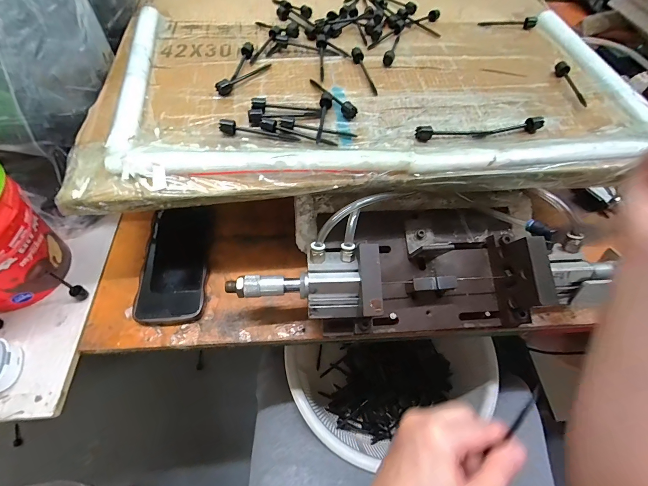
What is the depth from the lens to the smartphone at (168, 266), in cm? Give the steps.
Opposite edges: (181, 208), (166, 325)
Actual size across the view ≈ 15.3 cm
Size in the image = √((181 - 166)² + (325 - 208)²) = 118 px
Focal length ≈ 320 px
Depth = focal length × actual size / size in the image = 320 × 15.3 / 118 = 41.5 cm
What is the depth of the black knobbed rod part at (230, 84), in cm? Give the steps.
Opposite edges: (217, 92), (270, 63)
Actual size across the view ≈ 7.6 cm
Size in the image = √((270 - 217)² + (92 - 63)²) = 60 px
Depth = focal length × actual size / size in the image = 320 × 7.6 / 60 = 40.5 cm
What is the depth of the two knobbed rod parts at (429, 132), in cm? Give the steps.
Opposite edges: (414, 135), (544, 124)
Actual size across the view ≈ 15.0 cm
Size in the image = √((544 - 414)² + (135 - 124)²) = 130 px
Depth = focal length × actual size / size in the image = 320 × 15.0 / 130 = 36.9 cm
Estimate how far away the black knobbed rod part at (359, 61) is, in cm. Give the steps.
Opposite edges: (356, 46), (374, 95)
Actual size across the view ≈ 6.9 cm
Size in the image = √((374 - 356)² + (95 - 46)²) = 52 px
Depth = focal length × actual size / size in the image = 320 × 6.9 / 52 = 42.5 cm
